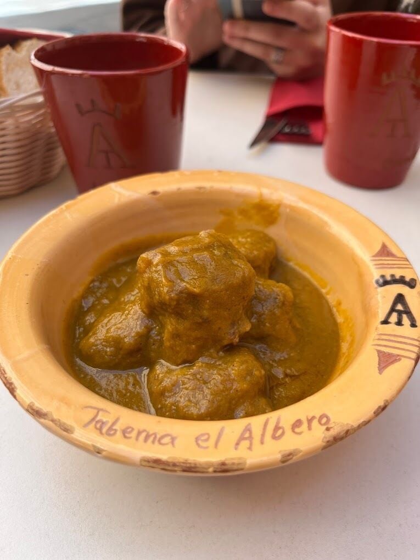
Looking at this photo, what's the depth of the red ceramic cup located at (115, 102)?
Answer: 15.3 inches
How much is the width of the red ceramic cup located at (115, 102)?
Answer: 3.4 inches
